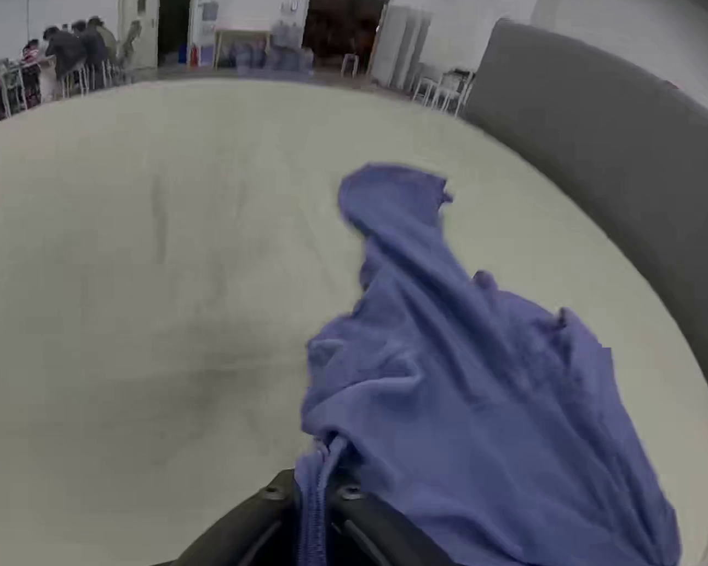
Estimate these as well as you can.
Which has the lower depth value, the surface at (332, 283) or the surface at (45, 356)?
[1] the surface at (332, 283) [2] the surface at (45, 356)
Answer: [2]
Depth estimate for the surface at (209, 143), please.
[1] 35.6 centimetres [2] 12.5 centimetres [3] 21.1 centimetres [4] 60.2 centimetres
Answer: [1]
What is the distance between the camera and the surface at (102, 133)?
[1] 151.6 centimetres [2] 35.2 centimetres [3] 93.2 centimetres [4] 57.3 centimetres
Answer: [2]
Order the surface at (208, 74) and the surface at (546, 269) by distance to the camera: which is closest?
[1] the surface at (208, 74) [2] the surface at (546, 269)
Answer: [2]
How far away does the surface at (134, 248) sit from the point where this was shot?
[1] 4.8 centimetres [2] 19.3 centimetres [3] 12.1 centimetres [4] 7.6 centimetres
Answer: [2]
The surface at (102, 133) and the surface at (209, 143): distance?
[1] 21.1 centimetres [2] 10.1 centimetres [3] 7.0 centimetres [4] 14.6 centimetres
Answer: [1]
